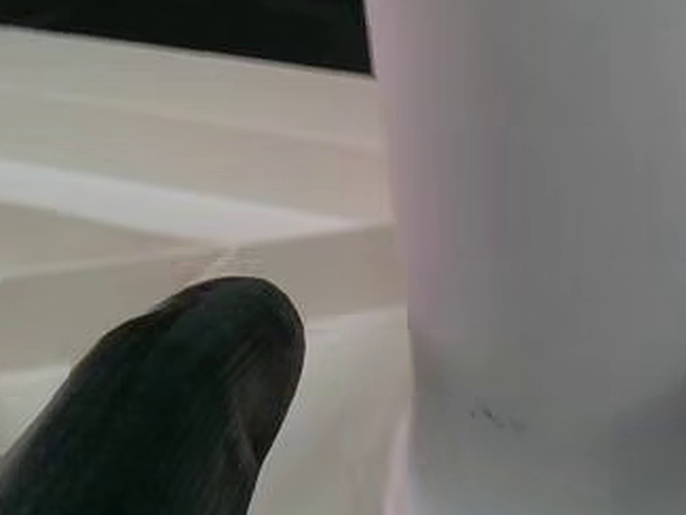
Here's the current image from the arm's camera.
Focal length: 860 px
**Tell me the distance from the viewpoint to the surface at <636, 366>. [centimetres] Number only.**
7.9

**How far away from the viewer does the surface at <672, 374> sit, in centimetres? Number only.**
8.1

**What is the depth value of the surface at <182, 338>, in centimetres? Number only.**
8.1

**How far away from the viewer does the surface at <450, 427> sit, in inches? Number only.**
3.6

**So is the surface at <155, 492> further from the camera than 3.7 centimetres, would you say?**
Yes

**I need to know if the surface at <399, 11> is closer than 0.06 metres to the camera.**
No

